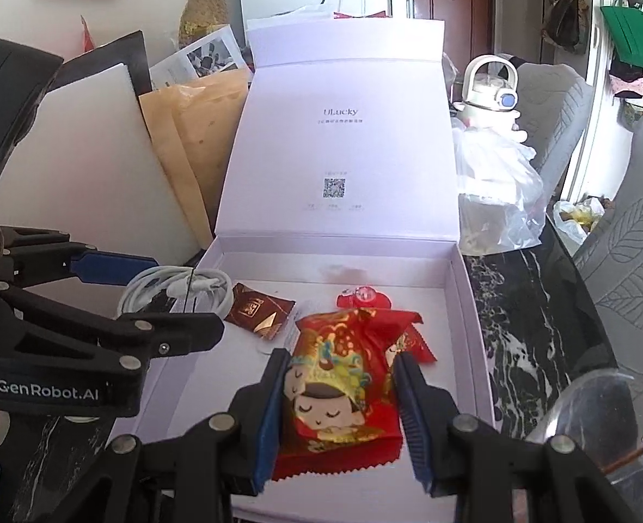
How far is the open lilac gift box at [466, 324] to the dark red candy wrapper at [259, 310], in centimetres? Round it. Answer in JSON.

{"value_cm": 17}

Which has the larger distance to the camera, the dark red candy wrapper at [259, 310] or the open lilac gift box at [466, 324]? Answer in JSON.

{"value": "dark red candy wrapper"}

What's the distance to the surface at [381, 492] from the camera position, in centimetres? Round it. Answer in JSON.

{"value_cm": 17}

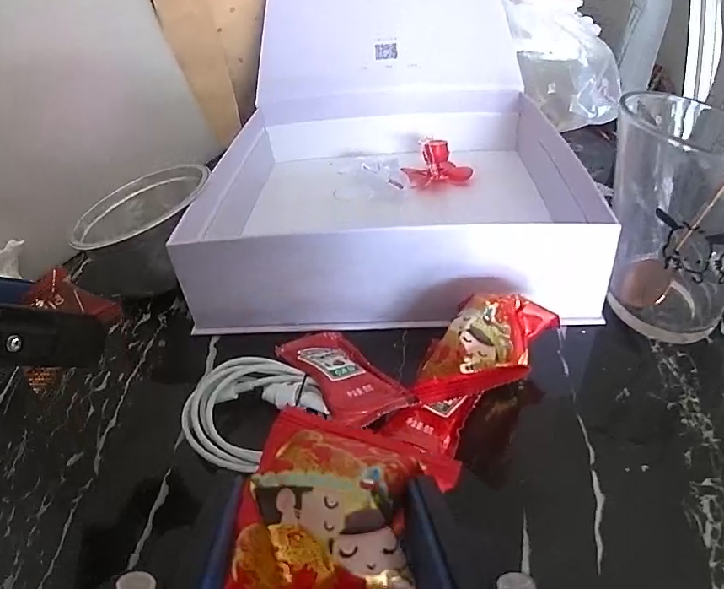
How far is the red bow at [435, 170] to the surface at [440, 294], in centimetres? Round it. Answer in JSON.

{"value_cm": 15}

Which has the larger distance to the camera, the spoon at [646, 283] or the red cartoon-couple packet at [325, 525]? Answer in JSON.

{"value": "spoon"}

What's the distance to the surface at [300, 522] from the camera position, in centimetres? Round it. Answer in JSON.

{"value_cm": 10}

